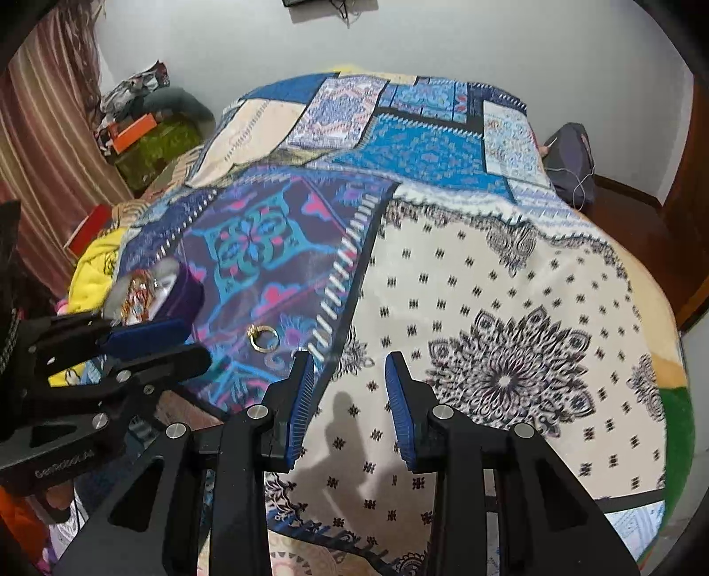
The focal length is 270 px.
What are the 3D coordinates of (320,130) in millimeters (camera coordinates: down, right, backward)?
(-330, -50, -482)

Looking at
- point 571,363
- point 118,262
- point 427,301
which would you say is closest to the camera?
point 571,363

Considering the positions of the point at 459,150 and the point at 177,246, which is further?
the point at 459,150

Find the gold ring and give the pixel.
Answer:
(265,339)

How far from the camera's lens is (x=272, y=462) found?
64mm

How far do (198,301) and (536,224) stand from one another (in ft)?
0.966

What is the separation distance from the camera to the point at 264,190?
10.38 inches

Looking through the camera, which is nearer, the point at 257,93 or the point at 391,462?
the point at 391,462

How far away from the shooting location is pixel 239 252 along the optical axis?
0.223 meters

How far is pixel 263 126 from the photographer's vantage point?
516 mm

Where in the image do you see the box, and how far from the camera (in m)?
[186, 297], 0.191 m

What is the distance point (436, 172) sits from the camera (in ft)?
1.168

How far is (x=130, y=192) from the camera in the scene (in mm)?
1340

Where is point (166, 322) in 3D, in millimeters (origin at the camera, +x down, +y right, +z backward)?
(17, -105, -136)

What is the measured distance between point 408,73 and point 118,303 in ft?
4.586

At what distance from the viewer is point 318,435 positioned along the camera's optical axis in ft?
0.469

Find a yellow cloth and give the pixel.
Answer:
(95, 257)

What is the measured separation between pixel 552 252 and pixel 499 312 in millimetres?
66

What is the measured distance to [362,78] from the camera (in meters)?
0.531

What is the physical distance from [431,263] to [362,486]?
5.96 inches
